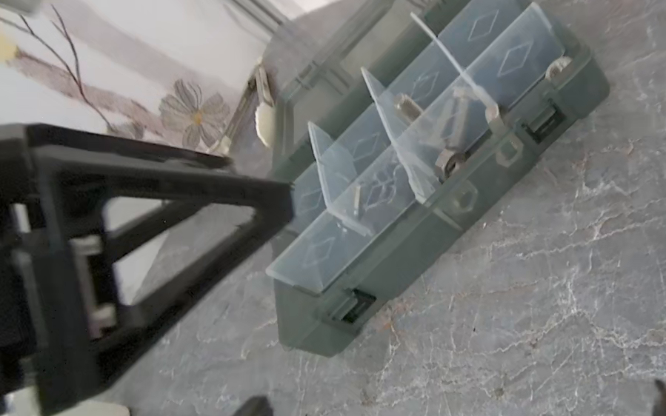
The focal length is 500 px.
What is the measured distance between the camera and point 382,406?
1.201 feet

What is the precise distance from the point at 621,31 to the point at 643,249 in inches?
6.51

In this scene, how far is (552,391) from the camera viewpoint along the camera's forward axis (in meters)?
0.273

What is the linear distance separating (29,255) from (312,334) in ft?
0.846

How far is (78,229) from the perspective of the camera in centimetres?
16.2

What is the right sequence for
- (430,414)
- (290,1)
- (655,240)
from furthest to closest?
(290,1), (430,414), (655,240)

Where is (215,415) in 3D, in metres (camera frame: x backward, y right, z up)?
(-0.521, -0.096, -0.171)

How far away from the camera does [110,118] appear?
2.677 ft

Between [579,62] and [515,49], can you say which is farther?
[515,49]

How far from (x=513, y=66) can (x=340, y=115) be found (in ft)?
0.657

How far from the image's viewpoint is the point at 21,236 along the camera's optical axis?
0.165 m

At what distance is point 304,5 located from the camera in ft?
2.831

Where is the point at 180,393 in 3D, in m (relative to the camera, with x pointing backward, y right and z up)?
(-0.586, -0.141, -0.169)

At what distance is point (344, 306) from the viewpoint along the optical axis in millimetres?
384

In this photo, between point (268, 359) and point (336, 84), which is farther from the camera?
point (336, 84)

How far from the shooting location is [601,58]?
1.081 ft

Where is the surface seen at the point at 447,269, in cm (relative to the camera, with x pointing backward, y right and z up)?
(-36.9, 8.6, -4.2)

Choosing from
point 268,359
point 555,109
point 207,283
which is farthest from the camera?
point 268,359

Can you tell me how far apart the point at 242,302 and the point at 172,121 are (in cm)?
39.3

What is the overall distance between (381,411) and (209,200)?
0.765 ft

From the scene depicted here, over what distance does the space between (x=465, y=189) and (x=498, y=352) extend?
0.332 feet

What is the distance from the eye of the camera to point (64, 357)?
0.540ft

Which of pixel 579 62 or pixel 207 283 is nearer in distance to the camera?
pixel 207 283
